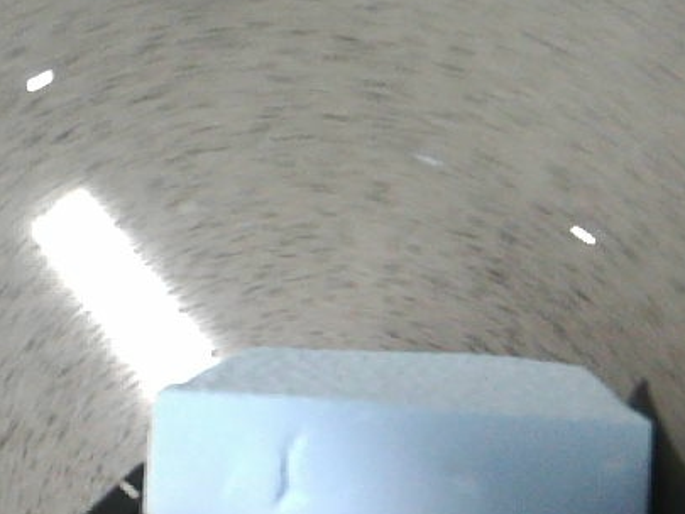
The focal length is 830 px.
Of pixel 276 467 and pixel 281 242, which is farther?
pixel 281 242

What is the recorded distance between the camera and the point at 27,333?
26.3 cm

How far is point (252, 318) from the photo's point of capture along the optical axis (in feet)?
0.84

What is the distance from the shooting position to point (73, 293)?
26.3 cm

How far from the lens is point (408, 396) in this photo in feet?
0.34

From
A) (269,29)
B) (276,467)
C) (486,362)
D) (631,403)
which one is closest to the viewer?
(276,467)

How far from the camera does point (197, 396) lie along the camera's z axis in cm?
9.7

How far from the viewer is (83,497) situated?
0.25 meters

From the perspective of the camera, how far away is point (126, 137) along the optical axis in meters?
0.27

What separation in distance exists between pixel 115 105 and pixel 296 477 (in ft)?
0.66

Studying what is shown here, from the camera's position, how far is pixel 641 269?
25.2 cm

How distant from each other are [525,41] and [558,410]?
190 mm

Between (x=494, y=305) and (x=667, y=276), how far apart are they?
0.05 meters

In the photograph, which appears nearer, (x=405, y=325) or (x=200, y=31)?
(x=405, y=325)

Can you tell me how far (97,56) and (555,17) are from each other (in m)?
0.15

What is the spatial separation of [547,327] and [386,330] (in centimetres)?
4.9

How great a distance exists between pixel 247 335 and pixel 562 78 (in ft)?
0.42

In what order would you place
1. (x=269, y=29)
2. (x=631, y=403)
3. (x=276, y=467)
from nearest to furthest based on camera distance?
(x=276, y=467)
(x=631, y=403)
(x=269, y=29)

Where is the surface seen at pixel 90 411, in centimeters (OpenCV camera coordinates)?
(-7.7, 4.7, 25.7)

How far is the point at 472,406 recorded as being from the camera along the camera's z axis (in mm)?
99

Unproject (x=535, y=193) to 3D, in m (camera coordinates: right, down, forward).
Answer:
(0.060, -0.020, 0.258)

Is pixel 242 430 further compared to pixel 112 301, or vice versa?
pixel 112 301

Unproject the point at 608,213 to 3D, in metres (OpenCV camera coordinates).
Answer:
(0.082, -0.013, 0.255)
